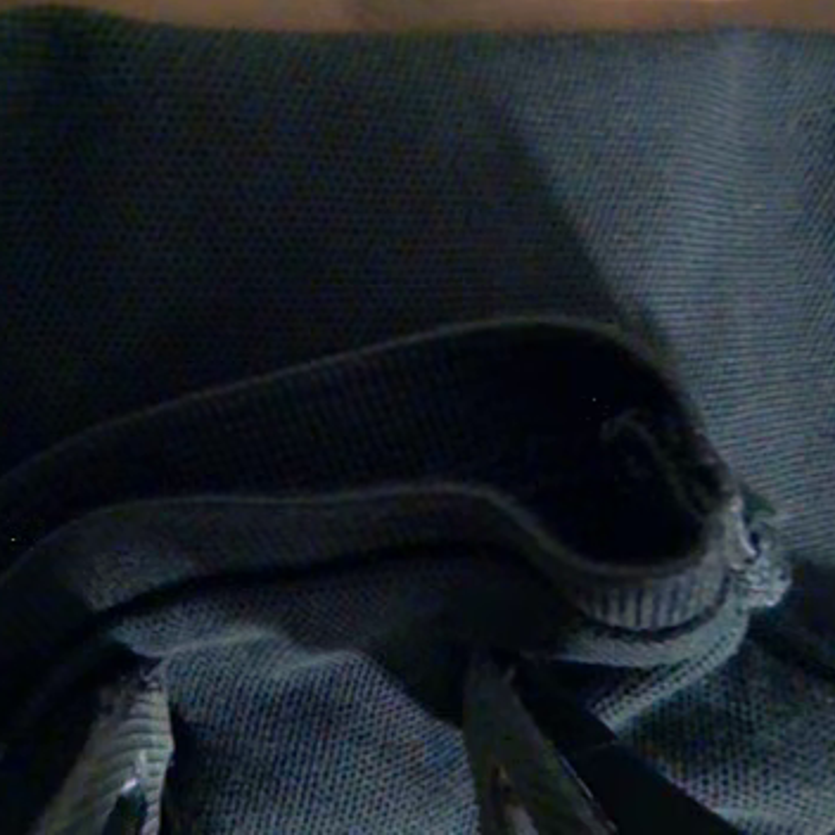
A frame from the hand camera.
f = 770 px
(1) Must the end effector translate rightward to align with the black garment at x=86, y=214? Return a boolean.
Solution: false
